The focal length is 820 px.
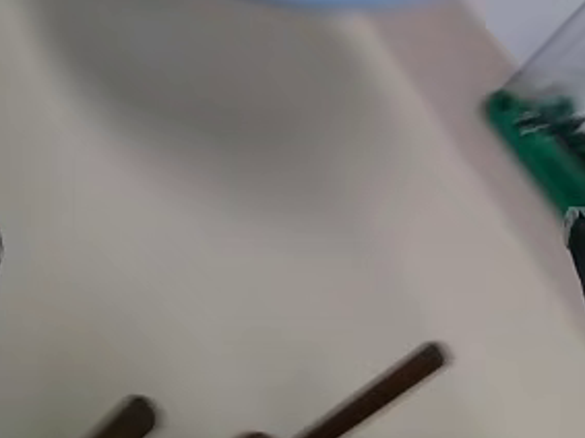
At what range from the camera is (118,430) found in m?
0.167

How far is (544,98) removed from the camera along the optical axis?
0.663m

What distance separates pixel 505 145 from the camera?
0.603 meters

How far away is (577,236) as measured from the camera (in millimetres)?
103
